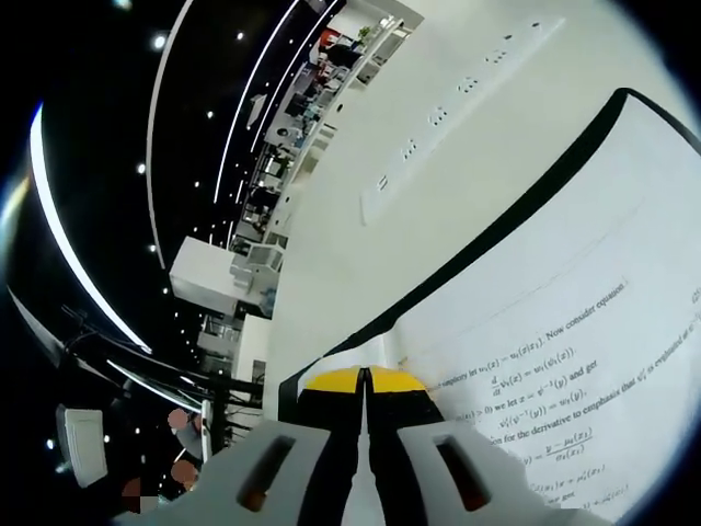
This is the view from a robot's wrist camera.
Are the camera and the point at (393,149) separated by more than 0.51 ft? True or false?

True.

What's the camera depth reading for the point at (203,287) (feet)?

11.8

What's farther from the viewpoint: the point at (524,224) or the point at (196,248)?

point at (196,248)

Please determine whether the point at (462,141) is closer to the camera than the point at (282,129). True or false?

True.

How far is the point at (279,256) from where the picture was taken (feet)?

9.9

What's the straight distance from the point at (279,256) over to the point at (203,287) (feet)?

6.5

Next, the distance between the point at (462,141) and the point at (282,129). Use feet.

19.4

